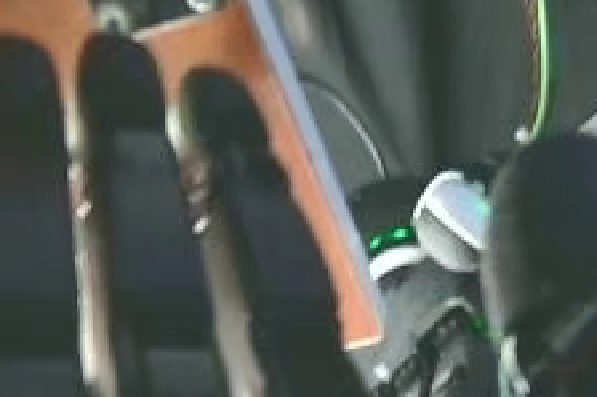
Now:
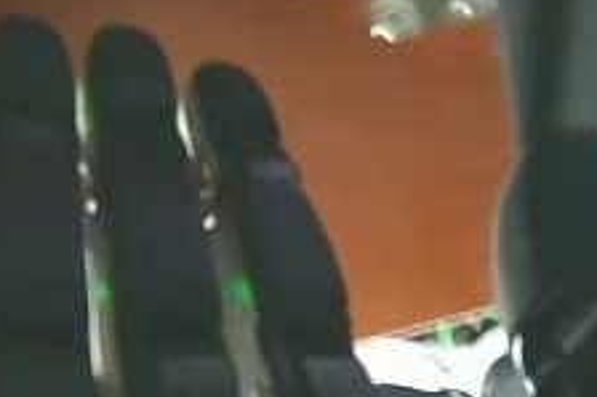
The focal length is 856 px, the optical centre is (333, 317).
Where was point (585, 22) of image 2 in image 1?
out of view
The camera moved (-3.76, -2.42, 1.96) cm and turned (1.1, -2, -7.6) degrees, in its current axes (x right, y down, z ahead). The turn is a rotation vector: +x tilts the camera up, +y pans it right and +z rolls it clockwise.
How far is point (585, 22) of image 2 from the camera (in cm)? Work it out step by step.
In image 1: out of view, so can't triangulate
Depth by eye ≈ 78.6 cm
